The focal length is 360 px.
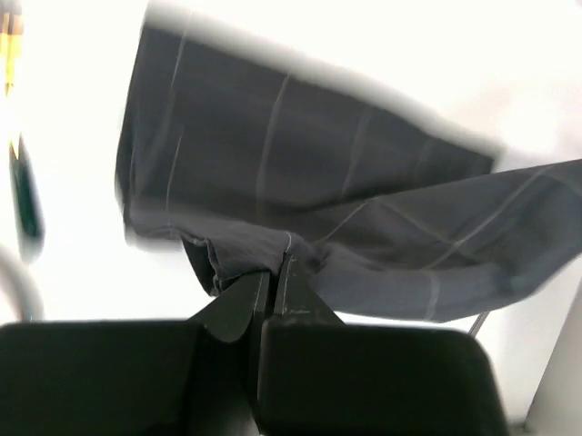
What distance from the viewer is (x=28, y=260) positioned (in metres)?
0.293

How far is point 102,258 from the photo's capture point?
316 mm

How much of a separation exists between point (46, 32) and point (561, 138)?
678 mm

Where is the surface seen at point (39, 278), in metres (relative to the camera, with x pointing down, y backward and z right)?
(0.048, -0.299, -0.213)

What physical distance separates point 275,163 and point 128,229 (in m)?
0.148

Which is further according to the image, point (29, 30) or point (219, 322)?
point (29, 30)

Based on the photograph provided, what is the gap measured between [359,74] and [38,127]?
0.984ft

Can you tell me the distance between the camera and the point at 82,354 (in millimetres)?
33

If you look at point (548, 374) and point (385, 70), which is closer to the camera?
point (385, 70)

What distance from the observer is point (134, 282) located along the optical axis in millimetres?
333

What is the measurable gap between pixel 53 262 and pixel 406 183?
35.2cm

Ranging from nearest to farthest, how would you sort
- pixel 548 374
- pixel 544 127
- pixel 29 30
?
pixel 29 30 → pixel 544 127 → pixel 548 374

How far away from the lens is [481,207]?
347 millimetres

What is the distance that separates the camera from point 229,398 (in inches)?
2.41

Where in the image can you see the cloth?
(301, 182)

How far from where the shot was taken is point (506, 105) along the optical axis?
48.7 cm

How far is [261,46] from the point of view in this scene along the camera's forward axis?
0.329 metres

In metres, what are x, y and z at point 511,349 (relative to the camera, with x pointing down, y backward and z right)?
(0.233, -0.642, 0.401)
